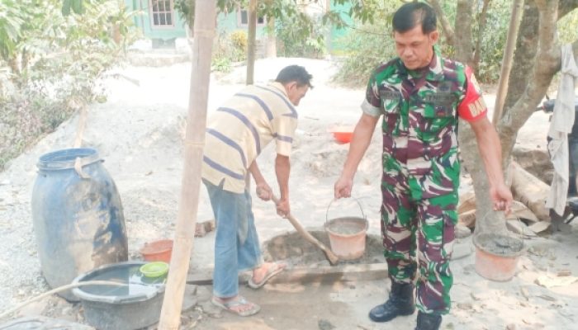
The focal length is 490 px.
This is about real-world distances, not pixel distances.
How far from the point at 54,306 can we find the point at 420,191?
2.42 meters

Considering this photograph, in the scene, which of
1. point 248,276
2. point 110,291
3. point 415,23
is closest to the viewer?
point 415,23

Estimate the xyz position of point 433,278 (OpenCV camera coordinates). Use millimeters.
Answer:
(780, 615, 2678)

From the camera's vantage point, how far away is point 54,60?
777cm

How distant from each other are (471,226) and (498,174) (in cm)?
205

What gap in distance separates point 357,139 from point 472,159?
4.71 ft

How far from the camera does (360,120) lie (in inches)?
112

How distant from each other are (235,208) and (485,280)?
1903 millimetres

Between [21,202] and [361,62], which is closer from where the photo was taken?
[21,202]

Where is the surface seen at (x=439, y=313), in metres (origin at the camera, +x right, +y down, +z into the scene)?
(0.82, 0.82, 2.71)

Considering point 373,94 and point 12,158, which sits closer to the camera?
point 373,94

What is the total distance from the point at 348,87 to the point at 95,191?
33.1 feet

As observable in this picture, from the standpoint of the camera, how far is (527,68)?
4387 mm

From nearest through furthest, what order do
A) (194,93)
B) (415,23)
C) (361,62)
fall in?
(194,93) < (415,23) < (361,62)

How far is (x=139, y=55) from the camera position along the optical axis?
16516mm

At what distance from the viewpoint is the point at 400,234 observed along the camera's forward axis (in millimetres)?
2854

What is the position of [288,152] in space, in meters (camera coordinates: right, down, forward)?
(0.00, -0.08, 3.00)

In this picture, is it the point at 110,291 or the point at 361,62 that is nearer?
the point at 110,291

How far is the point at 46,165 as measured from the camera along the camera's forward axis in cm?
318

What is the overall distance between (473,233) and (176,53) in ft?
49.3

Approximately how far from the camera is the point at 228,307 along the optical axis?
10.5ft

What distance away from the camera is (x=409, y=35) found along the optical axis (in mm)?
2371

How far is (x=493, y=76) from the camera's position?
11.6 metres
